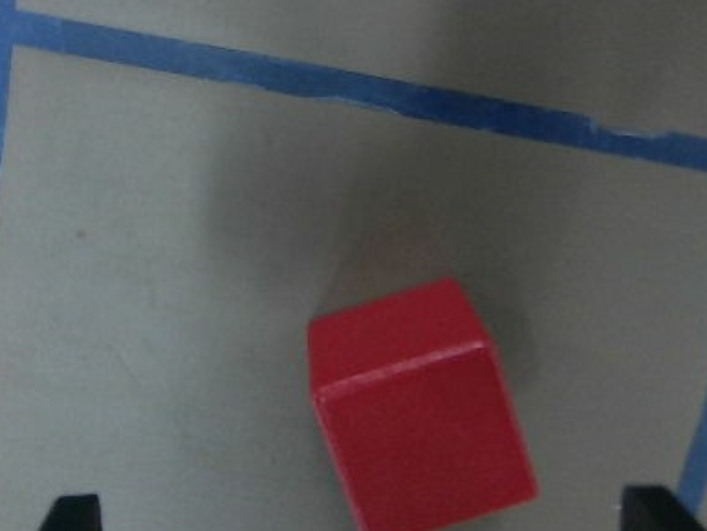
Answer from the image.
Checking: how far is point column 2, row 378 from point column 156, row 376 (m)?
0.048 m
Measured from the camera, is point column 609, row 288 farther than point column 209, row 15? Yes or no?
yes
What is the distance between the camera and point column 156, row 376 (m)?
0.264 m
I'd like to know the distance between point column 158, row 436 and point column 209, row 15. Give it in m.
0.132 m
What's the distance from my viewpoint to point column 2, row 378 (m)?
0.260 m
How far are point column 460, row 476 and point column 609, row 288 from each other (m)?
0.079 m
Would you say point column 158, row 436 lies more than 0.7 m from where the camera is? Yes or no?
no
